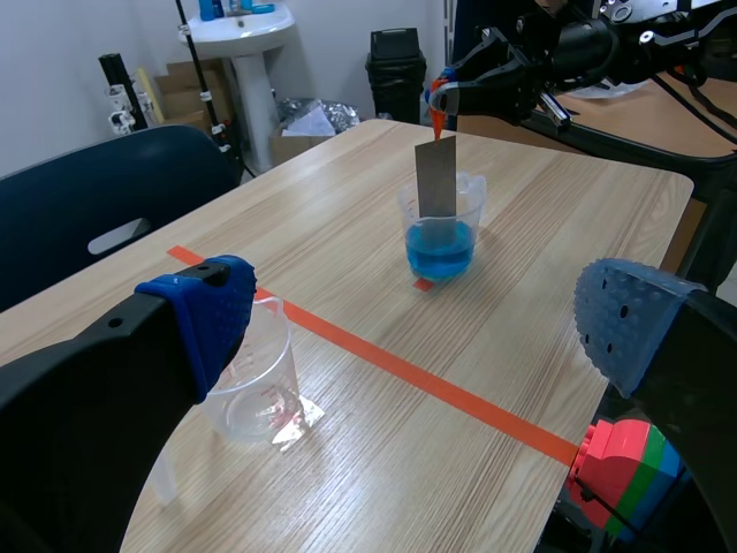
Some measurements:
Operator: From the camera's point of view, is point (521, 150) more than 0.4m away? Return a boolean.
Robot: true
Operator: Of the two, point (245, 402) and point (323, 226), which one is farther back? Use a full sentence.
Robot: Checking point (245, 402) against point (323, 226), the farther from the camera turns out to be point (323, 226).
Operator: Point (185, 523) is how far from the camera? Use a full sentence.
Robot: Measured from the camera, point (185, 523) is 0.32m away.
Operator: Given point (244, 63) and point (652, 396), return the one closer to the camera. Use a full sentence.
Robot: Depth-wise, of point (244, 63) and point (652, 396), the nearer is point (652, 396).
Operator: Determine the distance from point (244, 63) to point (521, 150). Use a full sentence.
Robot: The 3D distance between point (244, 63) and point (521, 150) comes to 1.35m.
